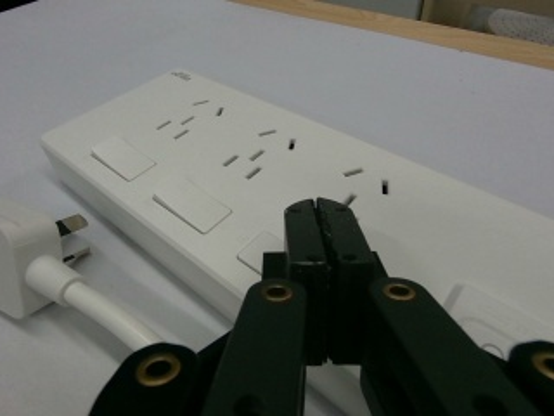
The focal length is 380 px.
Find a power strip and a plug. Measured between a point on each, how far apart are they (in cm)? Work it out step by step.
Power strip: at (187, 160), depth ≈ 15.3 cm
Plug: at (7, 236), depth ≈ 11.4 cm
Difference in the image plane ≈ 5.3 cm
Depth difference = 15.3 - 11.4 = 3.9 cm
Straight-line distance = sqrt(difference in the image plane^2 + depth difference^2) = sqrt(5.3^2 + 3.9^2) = 6.6 cm
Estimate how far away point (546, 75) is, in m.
0.235
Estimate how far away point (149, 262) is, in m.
0.149
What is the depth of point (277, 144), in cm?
15.8
